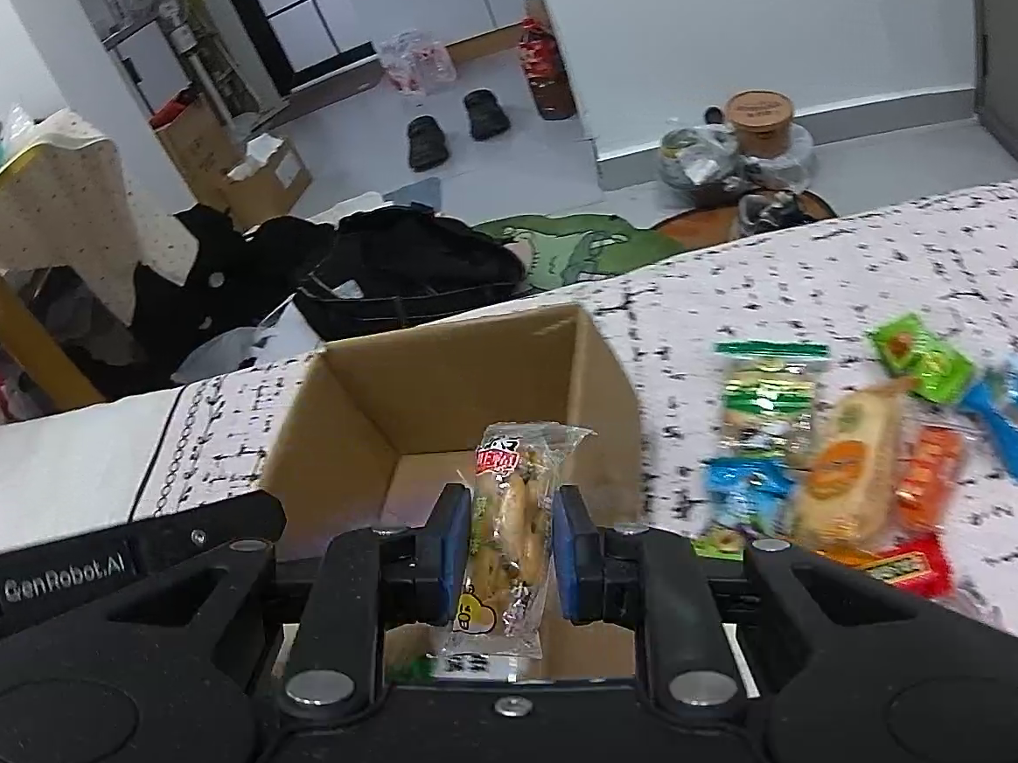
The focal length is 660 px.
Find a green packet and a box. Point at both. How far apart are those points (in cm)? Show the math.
Green packet: pixel (905, 344), depth ≈ 29.4 cm
Box: pixel (390, 415), depth ≈ 37.5 cm
Gap in the image plane ≈ 27.7 cm
Depth gap = 37.5 - 29.4 = 8.1 cm
Distance = sqrt(gap in the image plane^2 + depth gap^2) = sqrt(27.7^2 + 8.1^2) = 28.9 cm
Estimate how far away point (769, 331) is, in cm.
36.4
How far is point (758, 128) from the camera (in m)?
1.127
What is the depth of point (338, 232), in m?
1.163
